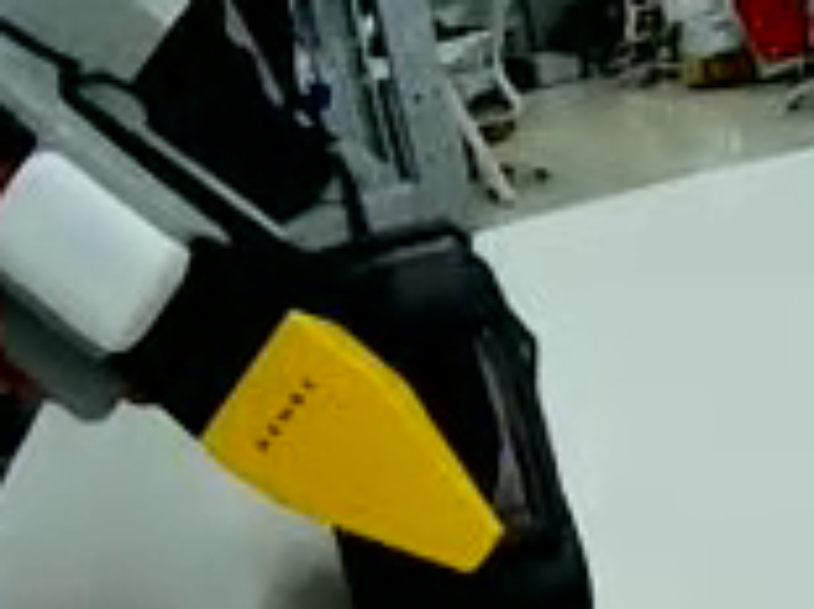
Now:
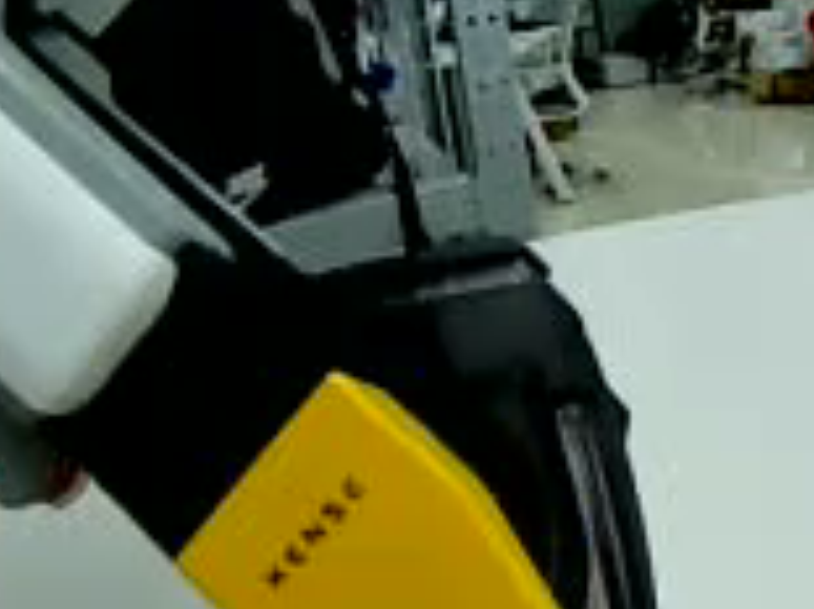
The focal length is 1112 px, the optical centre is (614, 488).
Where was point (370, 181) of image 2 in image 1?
[321, 194]
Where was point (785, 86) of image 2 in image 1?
[716, 71]
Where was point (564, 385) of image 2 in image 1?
[479, 317]
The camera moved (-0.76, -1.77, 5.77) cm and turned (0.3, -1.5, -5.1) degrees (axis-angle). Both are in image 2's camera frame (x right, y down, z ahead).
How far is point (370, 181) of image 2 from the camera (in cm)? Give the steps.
Same point in image 1: (321, 194)
Lens distortion: too large to triangulate
Depth ≈ 104.3 cm
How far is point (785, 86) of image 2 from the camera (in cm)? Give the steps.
Same point in image 1: (716, 71)
Lens distortion: too large to triangulate
Depth ≈ 535.1 cm
